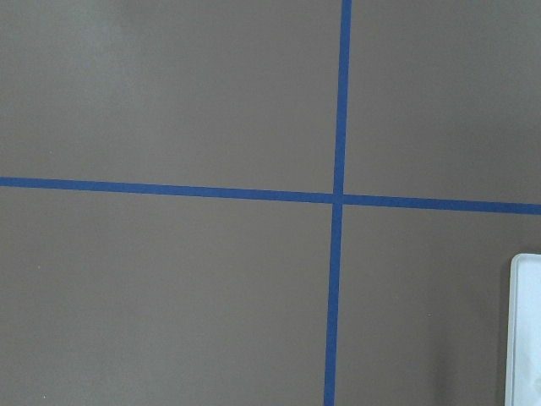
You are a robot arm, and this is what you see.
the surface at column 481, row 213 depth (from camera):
377mm
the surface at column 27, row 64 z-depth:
427mm
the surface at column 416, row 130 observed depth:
388mm
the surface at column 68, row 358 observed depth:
401mm
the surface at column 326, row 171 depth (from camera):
393mm
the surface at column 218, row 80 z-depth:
408mm
